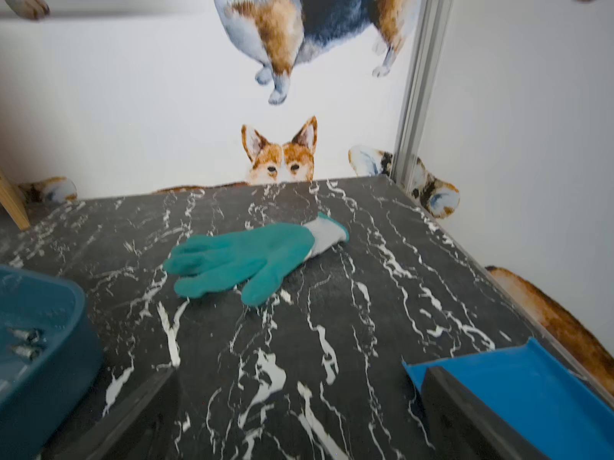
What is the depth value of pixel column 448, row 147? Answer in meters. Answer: Somewhere near 0.436 m.
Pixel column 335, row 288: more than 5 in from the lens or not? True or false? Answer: true
